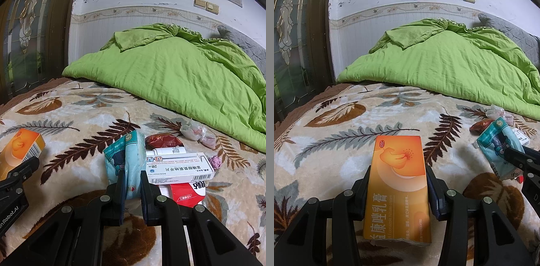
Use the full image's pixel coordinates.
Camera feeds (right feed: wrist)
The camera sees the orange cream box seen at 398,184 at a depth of 9 cm.
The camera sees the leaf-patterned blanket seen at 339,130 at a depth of 24 cm.
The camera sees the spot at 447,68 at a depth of 42 cm.
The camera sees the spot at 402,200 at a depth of 8 cm.
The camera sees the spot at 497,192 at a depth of 13 cm.
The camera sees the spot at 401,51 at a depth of 46 cm.
